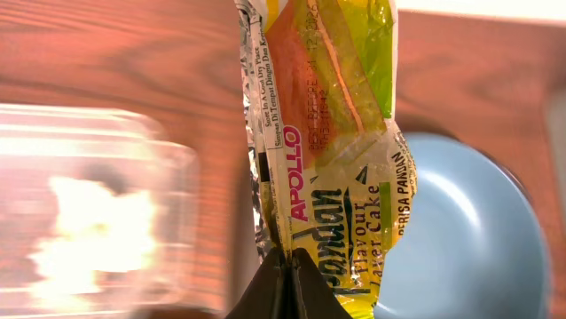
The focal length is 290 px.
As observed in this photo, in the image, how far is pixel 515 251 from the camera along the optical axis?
0.253 metres

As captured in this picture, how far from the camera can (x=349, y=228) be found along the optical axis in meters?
0.103

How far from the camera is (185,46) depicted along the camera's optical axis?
308 mm

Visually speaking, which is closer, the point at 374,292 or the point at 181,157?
the point at 374,292

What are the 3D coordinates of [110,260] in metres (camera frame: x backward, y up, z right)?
(-0.249, -0.088, -0.150)

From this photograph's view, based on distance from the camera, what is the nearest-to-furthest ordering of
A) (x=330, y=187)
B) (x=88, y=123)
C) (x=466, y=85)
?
(x=330, y=187) → (x=88, y=123) → (x=466, y=85)

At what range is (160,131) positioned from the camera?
0.283 m

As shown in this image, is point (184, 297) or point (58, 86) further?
point (58, 86)

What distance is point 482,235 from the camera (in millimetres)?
273

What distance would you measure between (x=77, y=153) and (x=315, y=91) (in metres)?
0.261

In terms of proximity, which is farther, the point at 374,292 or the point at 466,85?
the point at 466,85

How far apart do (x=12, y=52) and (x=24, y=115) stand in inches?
2.83

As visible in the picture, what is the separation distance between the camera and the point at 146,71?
0.978 ft

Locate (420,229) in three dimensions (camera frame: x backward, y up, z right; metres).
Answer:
(-0.283, -0.070, 0.136)

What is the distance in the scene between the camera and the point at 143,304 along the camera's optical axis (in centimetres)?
24.7

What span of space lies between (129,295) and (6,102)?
0.216 m

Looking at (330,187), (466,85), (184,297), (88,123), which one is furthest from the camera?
(466,85)

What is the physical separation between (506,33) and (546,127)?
0.126 m

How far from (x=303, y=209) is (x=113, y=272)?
0.749ft

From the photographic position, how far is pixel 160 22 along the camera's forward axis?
1.023 ft

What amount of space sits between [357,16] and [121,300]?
0.911 ft

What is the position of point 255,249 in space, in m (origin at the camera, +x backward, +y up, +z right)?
(-0.265, -0.082, -0.026)

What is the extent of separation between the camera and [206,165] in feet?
0.923
